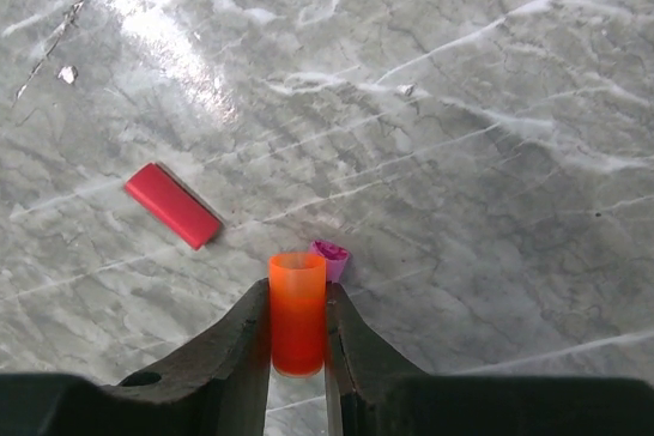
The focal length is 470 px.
- gripper lateral delta to the pink cap at (332,258): 1.1 centimeters to the right
- the red cap at (171,205) left-right relation to gripper: left
- jaw tips to the pink cap at (332,258) forward along the tool axis: 0.8 centimeters
- finger-to-orange cap at (297,309) gap: 1.6 centimeters
